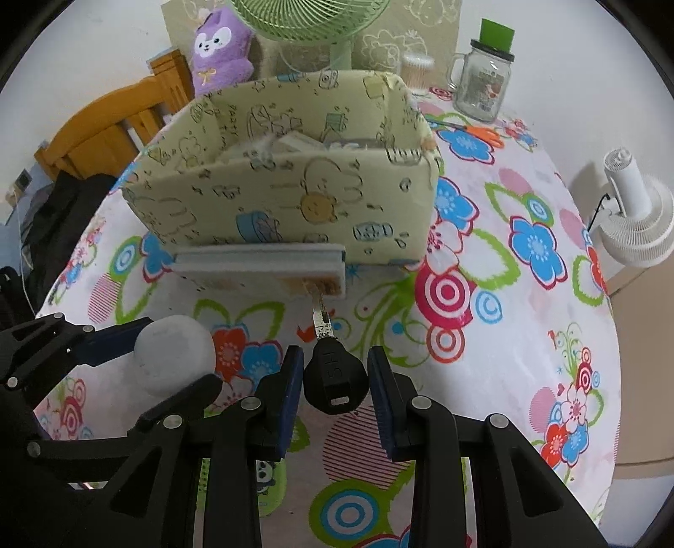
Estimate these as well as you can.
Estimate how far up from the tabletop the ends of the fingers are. The drop is 3.8 cm.
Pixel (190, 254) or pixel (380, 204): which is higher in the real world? It's pixel (380, 204).
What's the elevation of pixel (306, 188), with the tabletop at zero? Its height is 8.3 cm.
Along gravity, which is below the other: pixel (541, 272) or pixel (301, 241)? Pixel (541, 272) is lower.
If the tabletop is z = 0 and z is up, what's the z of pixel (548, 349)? It's 0.0 cm up.
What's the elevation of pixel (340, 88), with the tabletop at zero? It's 8.2 cm up.
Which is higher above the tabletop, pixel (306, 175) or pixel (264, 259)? It's pixel (306, 175).
